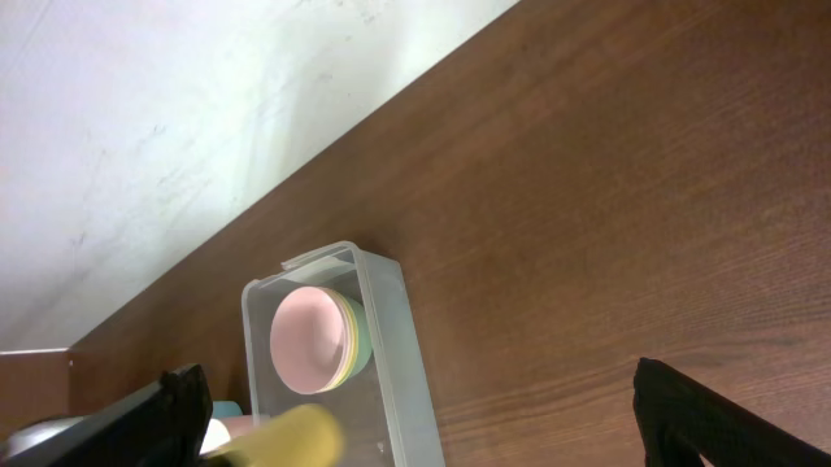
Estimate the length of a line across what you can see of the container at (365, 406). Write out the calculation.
Real span ≈ 20.2 cm
Edge pixels: (250, 385), (418, 348)
Span in pixels = √((418 - 250)² + (385 - 348)²) = 172 px
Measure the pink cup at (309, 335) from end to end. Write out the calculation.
Real span ≈ 11.9 cm
Edge pixels: (309, 287), (309, 393)
Span in pixels = 393 - 287 = 106 px
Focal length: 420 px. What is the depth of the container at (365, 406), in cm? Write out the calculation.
Depth = focal length · real span / span in pixels = 420 · 20.2 / 172 = 49.3 cm
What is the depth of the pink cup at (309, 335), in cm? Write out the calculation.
Depth = focal length · real span / span in pixels = 420 · 11.9 / 106 = 47.2 cm
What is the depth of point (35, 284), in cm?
70.3
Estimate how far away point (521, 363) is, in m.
0.419
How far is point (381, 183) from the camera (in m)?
0.552
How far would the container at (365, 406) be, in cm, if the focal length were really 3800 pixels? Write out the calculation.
Depth = focal length · real span / span in pixels = 3800 · 20.2 / 172 = 446.3 cm
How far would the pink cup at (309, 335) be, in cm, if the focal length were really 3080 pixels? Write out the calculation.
Depth = focal length · real span / span in pixels = 3080 · 11.9 / 106 = 345.8 cm
